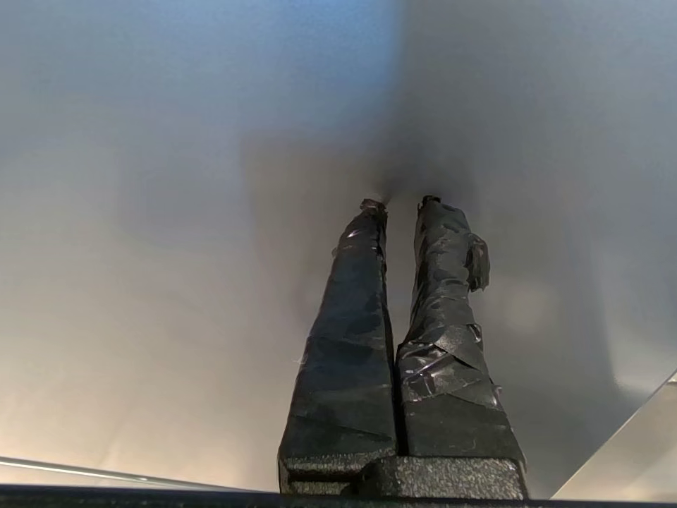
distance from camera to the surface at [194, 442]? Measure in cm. 27.0
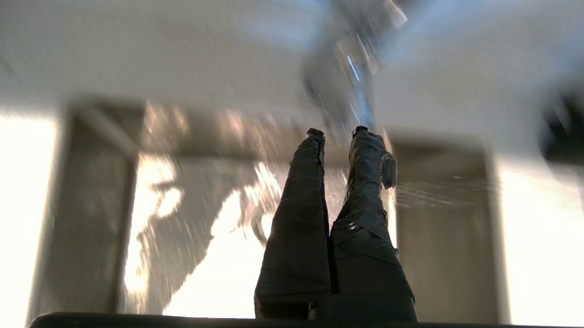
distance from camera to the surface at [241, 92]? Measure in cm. 32.3
